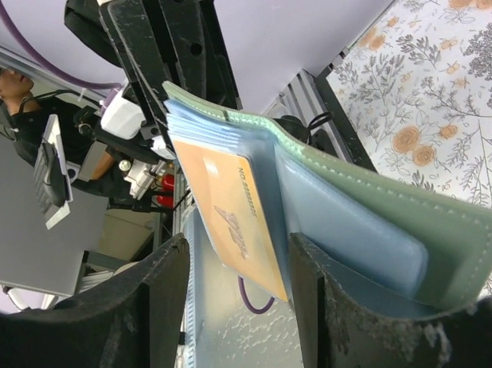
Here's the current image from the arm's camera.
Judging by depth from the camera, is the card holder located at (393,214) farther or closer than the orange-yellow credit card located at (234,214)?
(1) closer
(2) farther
(1) closer
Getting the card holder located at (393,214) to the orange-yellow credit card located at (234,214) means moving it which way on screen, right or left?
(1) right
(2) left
(2) left
